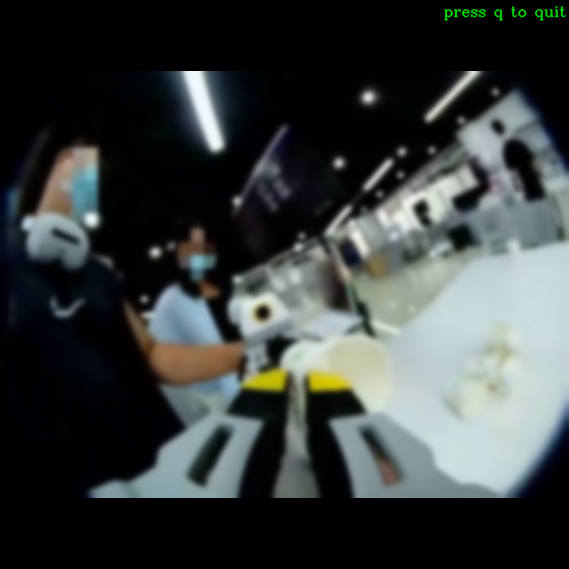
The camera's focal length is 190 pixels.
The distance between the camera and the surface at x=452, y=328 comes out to 43.9 cm.
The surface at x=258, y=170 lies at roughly 64.4 cm from the camera.
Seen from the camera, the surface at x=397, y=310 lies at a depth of 279.4 cm.
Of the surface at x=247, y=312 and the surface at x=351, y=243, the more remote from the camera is the surface at x=351, y=243.
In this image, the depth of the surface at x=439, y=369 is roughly 34.1 cm.
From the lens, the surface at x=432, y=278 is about 298.3 cm away.
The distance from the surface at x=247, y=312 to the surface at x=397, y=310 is 312.7 cm.
